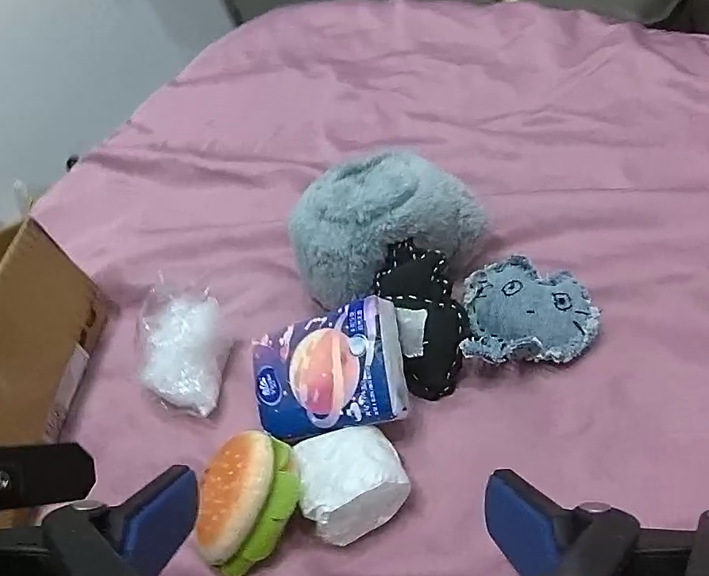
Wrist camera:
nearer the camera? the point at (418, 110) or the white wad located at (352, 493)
The white wad located at (352, 493).
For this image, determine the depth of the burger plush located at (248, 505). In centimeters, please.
Roughly 21.7 cm.
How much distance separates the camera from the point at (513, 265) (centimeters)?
Roughly 28.7 cm.
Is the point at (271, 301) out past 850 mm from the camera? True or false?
False.
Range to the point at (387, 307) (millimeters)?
Roughly 258 mm.
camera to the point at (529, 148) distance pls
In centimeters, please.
Roughly 37.6 cm.
